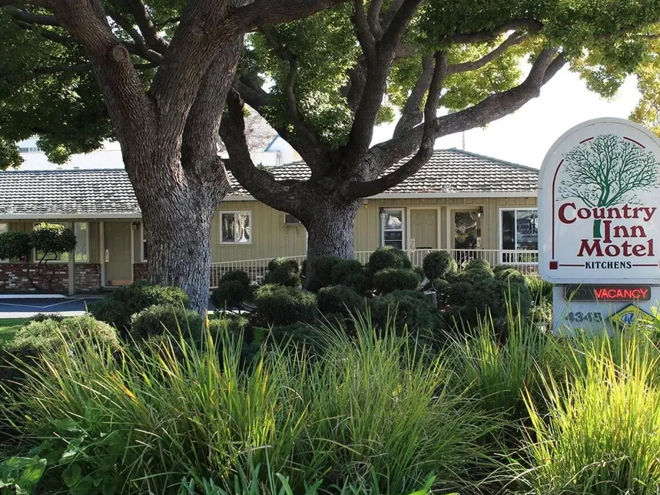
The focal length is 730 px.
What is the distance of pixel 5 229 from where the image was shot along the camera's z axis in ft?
81.3

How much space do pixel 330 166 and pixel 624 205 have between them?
21.3 ft

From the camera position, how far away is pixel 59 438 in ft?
12.0

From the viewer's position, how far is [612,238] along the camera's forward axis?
7455 millimetres

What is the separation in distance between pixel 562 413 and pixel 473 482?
25.6 inches

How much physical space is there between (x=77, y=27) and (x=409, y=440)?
22.8 feet

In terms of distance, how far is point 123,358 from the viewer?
426 centimetres

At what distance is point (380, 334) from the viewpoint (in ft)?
18.0

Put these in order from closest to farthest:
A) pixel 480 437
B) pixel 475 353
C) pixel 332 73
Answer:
pixel 480 437, pixel 475 353, pixel 332 73

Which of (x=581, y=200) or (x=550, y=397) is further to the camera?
(x=581, y=200)

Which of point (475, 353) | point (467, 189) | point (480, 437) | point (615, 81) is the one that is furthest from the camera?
point (467, 189)

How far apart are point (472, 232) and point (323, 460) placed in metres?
19.1

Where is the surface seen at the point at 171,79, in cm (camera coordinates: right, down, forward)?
(-195, -206, 893)

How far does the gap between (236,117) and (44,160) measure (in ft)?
107

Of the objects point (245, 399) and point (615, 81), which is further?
point (615, 81)

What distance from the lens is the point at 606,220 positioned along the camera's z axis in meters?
7.46

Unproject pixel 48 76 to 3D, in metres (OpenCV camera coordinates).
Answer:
(-5.00, -3.05, 12.96)

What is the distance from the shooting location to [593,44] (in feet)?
31.3

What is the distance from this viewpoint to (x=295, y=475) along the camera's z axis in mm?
3549

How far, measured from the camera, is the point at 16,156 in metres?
16.3

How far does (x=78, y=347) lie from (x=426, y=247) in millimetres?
17586

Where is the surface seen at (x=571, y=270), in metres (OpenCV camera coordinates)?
(2.52, 0.24, 7.55)

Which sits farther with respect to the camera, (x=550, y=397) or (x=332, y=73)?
(x=332, y=73)
